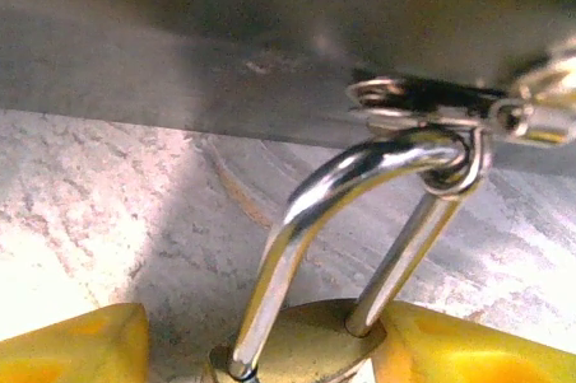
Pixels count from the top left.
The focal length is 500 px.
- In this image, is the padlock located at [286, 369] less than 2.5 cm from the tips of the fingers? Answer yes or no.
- yes
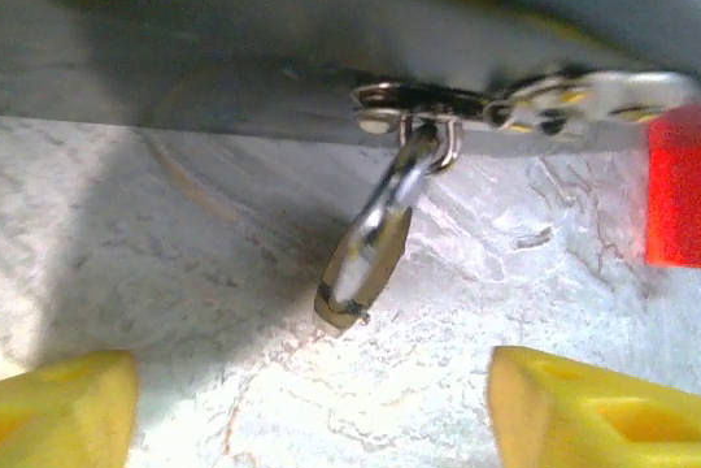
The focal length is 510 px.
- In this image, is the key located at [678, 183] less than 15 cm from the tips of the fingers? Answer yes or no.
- no
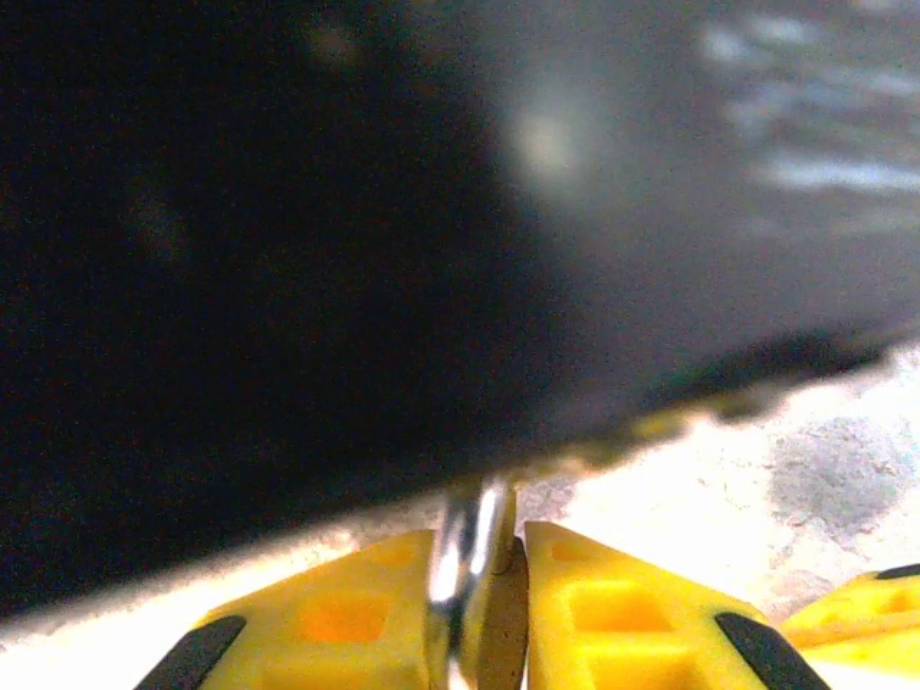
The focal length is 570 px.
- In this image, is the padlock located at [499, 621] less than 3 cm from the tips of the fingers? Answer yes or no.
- yes
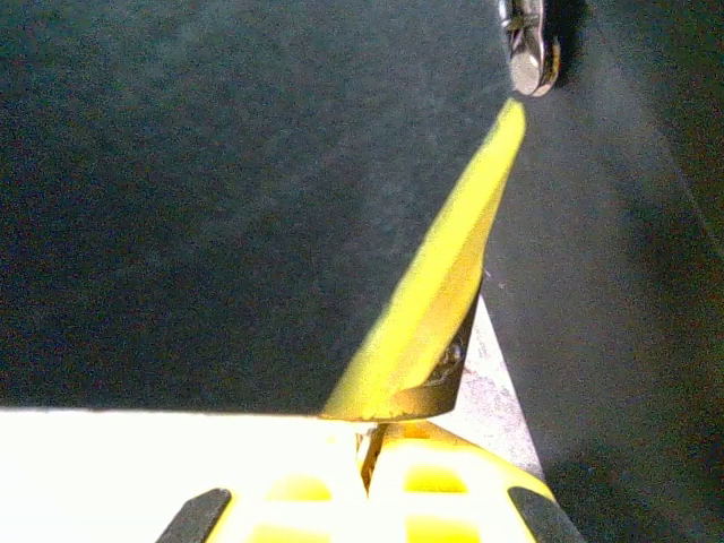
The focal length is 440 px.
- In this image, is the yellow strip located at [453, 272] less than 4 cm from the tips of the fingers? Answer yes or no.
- no
